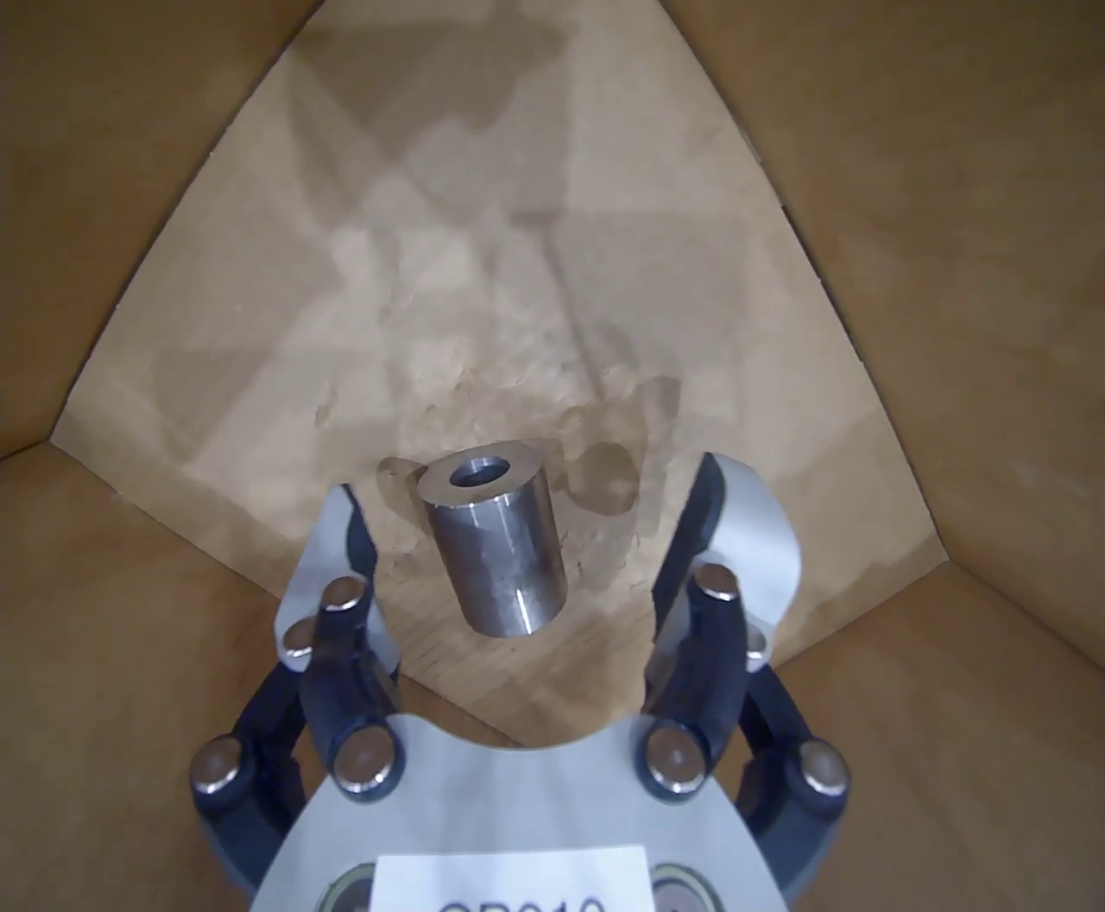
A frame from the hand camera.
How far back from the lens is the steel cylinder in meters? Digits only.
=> 0.113
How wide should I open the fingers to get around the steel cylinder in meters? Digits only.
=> 0.035
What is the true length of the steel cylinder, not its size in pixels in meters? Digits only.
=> 0.061
